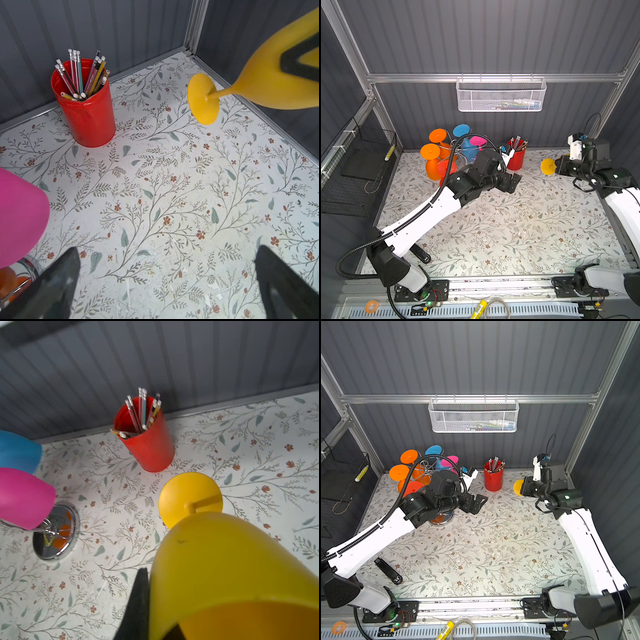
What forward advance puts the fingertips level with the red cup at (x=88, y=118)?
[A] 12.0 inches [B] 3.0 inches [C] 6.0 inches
[A]
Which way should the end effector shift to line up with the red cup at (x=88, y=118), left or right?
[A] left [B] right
[A]
